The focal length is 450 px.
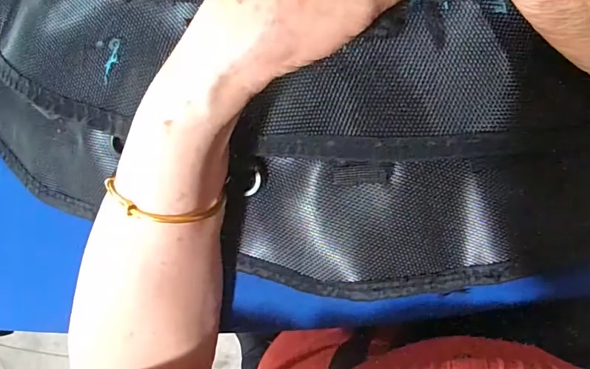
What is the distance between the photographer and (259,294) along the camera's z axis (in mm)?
297

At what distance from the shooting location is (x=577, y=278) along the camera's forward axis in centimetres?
24.4

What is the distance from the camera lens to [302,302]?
0.289 metres

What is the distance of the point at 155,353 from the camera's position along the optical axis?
0.811ft

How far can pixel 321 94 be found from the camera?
25.2cm

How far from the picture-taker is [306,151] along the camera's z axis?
0.263 metres

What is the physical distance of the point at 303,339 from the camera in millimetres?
390

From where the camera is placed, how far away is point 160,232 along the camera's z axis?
0.222 m

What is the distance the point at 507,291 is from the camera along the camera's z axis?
25.6 cm

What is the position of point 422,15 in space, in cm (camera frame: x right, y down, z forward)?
(6.5, -9.1, 22.3)
